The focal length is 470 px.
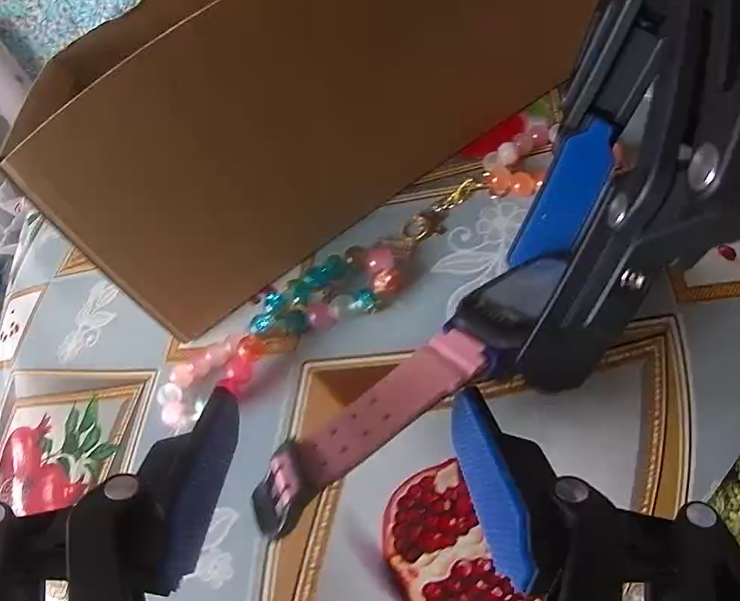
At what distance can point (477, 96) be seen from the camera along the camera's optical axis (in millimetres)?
194

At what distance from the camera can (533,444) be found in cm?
9.0

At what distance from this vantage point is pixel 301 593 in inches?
4.81

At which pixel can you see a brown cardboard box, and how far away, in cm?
(279,100), 14.9 cm

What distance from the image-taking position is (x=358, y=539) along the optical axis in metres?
0.128

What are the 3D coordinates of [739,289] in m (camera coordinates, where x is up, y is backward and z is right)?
(0.002, -0.127, 0.131)

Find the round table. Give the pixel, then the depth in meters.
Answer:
(605,452), 0.120 meters

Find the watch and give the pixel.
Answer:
(377, 405)

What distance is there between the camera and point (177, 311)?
0.596ft

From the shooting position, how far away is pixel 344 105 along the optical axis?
16.4 cm

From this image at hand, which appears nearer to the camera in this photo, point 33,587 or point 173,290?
point 33,587

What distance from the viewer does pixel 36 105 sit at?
0.165 metres

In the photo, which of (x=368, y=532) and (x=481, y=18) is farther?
(x=481, y=18)

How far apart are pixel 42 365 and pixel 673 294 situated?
1.019 ft

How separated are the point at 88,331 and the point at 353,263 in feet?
0.519

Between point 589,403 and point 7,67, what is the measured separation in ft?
6.879

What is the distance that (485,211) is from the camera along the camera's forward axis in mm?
185

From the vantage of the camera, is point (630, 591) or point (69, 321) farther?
point (69, 321)

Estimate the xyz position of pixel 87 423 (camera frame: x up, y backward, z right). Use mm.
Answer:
(-60, -188, -134)
